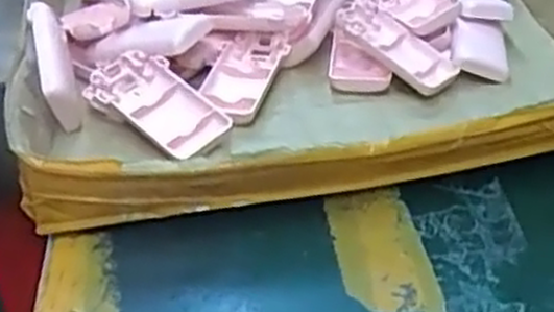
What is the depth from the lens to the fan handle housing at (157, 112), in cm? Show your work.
Edges: (100, 65), (218, 139)
Actual size across the view: about 8.9 cm
Apparent size = sqrt((218 - 100)^2 + (139 - 65)^2) = 139 px
Focal length: about 810 px
Distance from the camera = focal length * actual size / apparent size = 810 * 8.9 / 139 = 51.9 cm
